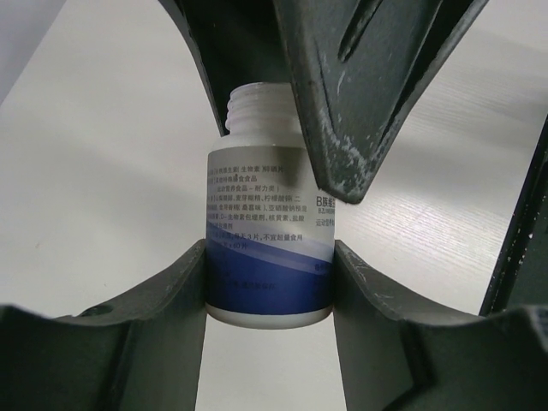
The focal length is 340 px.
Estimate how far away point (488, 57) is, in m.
0.419
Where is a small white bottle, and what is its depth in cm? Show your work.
Pixel: (271, 218)
Edge pixels: (270, 84), (270, 328)
Size in the image = 328 - 84 = 244 px
True size ~ 8.5 cm
Depth = focal length * true size / size in the image = 340 * 8.5 / 244 = 11.8 cm
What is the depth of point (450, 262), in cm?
37.2
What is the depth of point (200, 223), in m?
0.417
